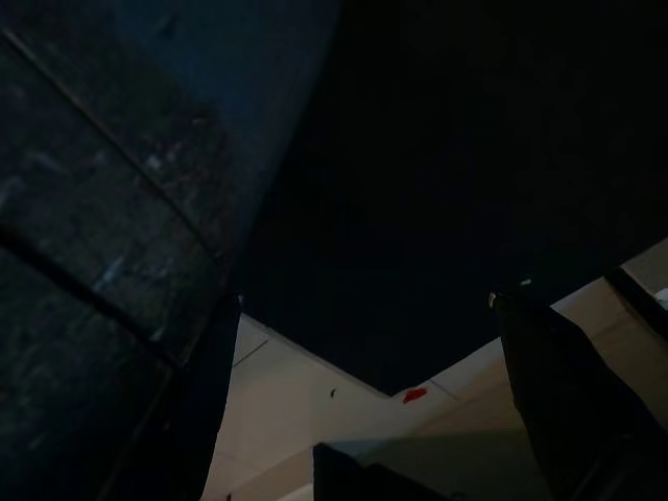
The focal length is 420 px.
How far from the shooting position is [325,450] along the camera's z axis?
902 mm
